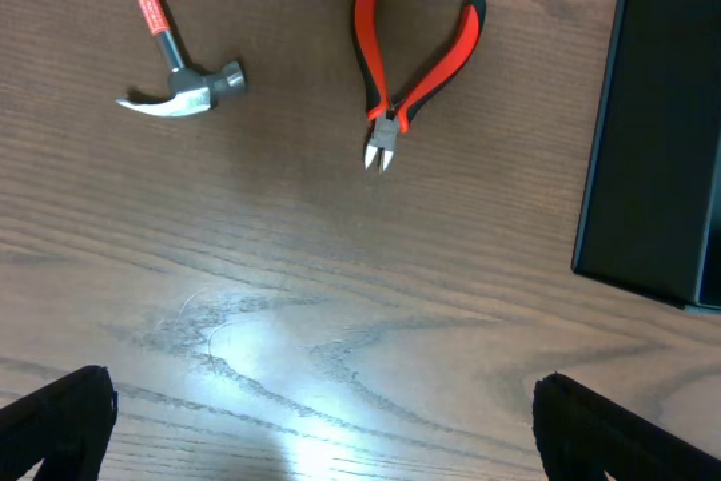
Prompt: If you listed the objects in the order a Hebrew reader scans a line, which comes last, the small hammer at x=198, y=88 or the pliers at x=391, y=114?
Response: the small hammer

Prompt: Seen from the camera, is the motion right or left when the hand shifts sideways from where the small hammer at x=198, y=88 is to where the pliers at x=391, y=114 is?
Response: right

